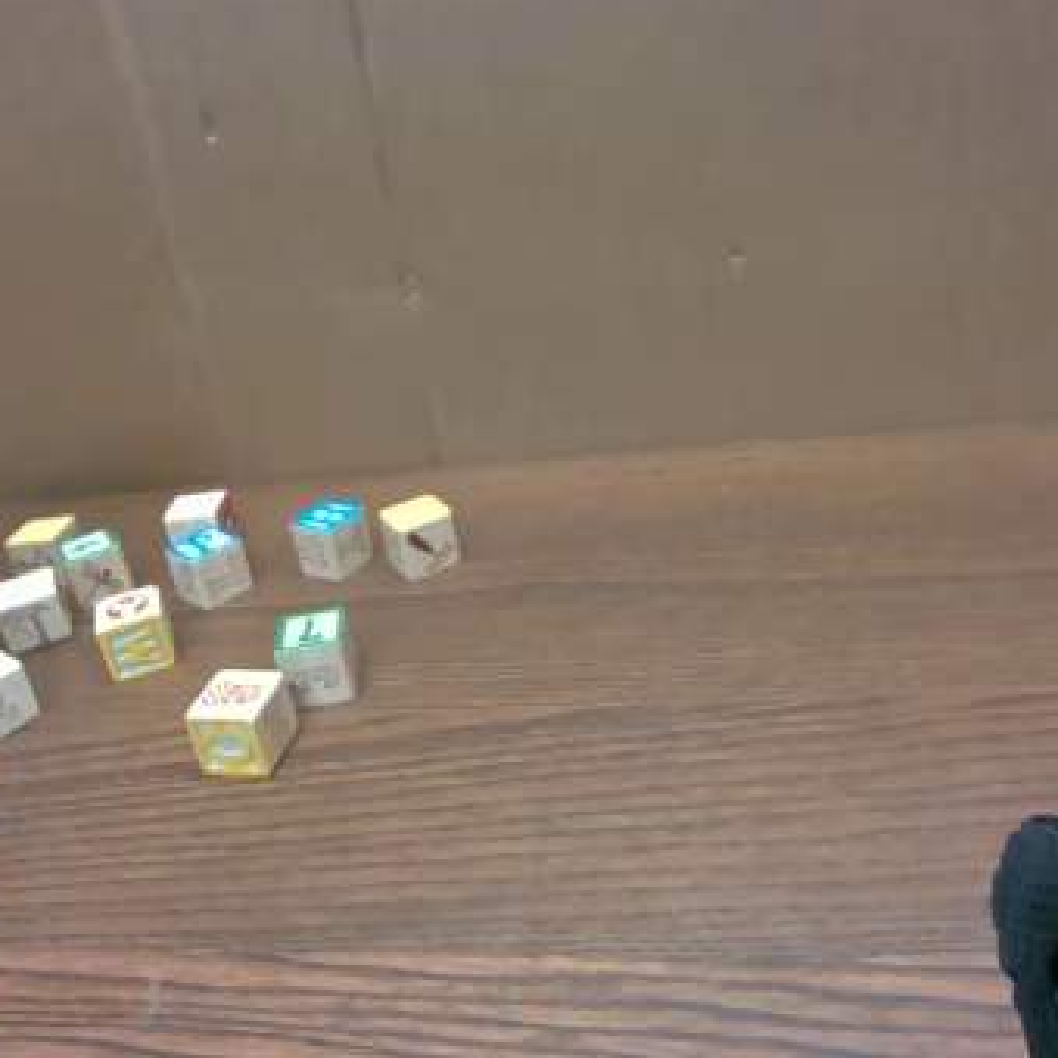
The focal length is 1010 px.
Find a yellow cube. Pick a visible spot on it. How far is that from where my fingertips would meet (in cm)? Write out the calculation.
Where the fingertips would meet: pixel (511, 864), depth: about 9.5 cm
Yellow cube: pixel (132, 623), depth: about 47.1 cm
Forward = object depth - fingertip depth = 47.1 - 9.5 = 37.6 cm
Right of the fingertips: about -17.8 cm
Down from the fingertips: about 2.6 cm
Distance = sqrt(forward^2 + right^2 + down^2) = sqrt(37.6^2 + (-17.8)^2 + 2.6^2) = 41.7 cm
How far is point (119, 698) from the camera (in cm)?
46.9
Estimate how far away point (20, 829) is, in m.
0.394
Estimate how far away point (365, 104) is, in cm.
56.6
